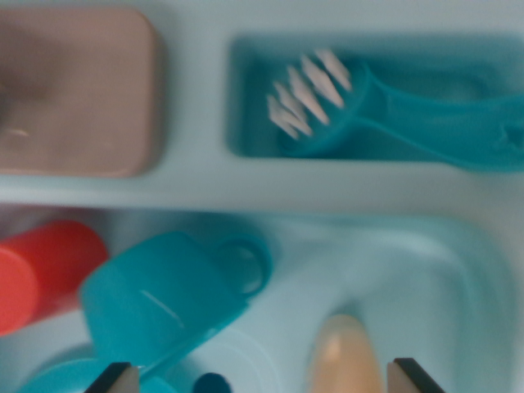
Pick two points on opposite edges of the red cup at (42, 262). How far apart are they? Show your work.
Actual span ≈ 3.3 cm
Edge pixels: (31, 230), (61, 313)
Apparent span = √((61 - 31)² + (313 - 230)²) = 88 px
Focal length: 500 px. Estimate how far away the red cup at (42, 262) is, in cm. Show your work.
Distance from the camera = focal length × actual span / apparent span = 500 × 3.3 / 88 = 18.8 cm
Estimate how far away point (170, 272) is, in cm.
18.0
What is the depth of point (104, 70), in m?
0.141
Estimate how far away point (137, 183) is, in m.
0.156
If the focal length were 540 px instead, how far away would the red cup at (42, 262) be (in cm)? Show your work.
Distance from the camera = focal length × actual span / apparent span = 540 × 3.3 / 88 = 20.2 cm
